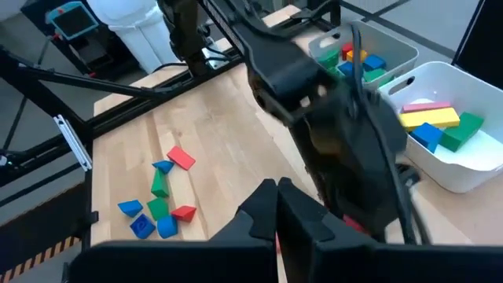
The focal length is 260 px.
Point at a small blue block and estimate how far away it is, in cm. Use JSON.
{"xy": [142, 226], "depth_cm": 46.7}
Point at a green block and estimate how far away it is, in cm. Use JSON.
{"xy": [457, 134], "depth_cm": 39.9}
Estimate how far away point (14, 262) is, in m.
1.613
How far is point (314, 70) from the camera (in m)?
0.273
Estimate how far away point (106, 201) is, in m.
0.560
